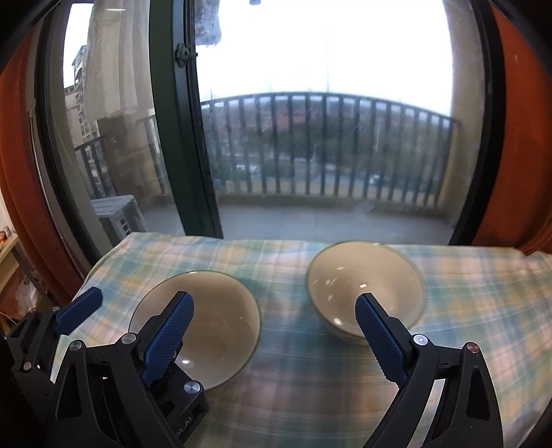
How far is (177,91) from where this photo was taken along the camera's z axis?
324mm

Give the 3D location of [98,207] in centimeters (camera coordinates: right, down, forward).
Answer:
(-129.9, -21.1, 116.4)

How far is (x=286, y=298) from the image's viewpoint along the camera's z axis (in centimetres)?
25.7

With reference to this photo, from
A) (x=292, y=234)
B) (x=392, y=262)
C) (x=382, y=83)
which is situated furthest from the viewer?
(x=292, y=234)

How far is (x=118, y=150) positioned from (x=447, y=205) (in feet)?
4.277

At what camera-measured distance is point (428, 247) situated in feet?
0.968

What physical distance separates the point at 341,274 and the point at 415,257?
0.532 feet

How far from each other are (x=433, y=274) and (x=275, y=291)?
0.809 ft

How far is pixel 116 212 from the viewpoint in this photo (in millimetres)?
1091

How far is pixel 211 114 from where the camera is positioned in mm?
409

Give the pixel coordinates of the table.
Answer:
(483,276)

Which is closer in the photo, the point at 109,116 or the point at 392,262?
the point at 392,262

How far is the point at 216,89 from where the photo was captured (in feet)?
1.213

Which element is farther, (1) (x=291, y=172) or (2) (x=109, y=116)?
(2) (x=109, y=116)

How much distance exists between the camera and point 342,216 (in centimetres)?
51.0

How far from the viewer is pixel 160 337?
0.236 feet

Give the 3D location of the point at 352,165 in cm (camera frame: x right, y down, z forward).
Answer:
(17.0, -15.5, 42.7)

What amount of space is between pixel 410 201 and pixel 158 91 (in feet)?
2.060
